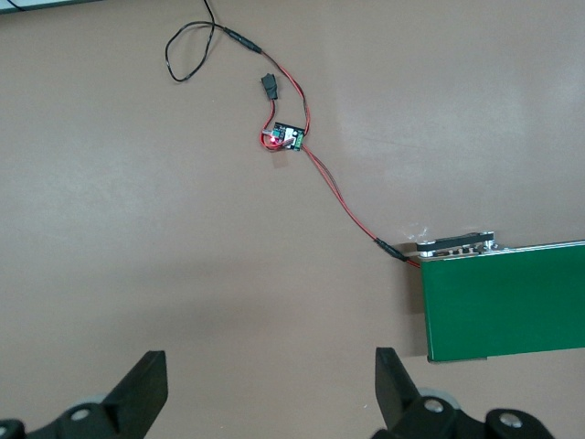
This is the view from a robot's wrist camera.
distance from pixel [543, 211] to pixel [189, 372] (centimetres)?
64.1
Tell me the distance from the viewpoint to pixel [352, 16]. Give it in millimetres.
551
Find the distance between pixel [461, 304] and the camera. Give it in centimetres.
50.7
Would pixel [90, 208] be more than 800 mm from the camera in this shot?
No.
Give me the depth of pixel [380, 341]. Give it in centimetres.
58.7
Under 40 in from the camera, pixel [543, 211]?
Yes.
